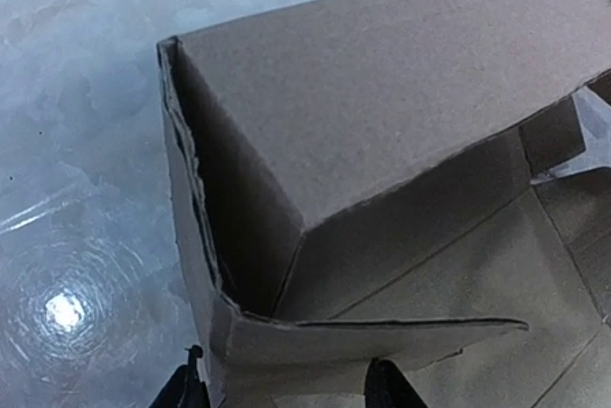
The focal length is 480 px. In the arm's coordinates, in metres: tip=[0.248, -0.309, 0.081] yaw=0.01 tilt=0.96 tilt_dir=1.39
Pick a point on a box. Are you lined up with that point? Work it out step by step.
Box: pixel (362, 137)
Going straight down, the gripper lands at: (236, 379)
Gap right in the image ≈ 0.003 m
Gap up in the image ≈ 0.039 m
Image right, in the arm's axes = (cos(yaw), sin(yaw)) = (cos(0.01), sin(0.01)) = (1.000, 0.010)
Image up, in the arm's axes = (-sin(yaw), cos(yaw)) = (-0.010, 1.000)
Move = gap right × image right + gap up × image up = 0.003 × (1.000, 0.010) + 0.039 × (-0.010, 1.000) = (0.003, 0.039) m
Goal = tip + move = (0.248, -0.309) + (0.003, 0.039) = (0.251, -0.270) m
Length of the move = √(0.003² + 0.039²) = 0.039 m
Lined up (within 0.02 m)? 0.039 ≥ 0.02, so no
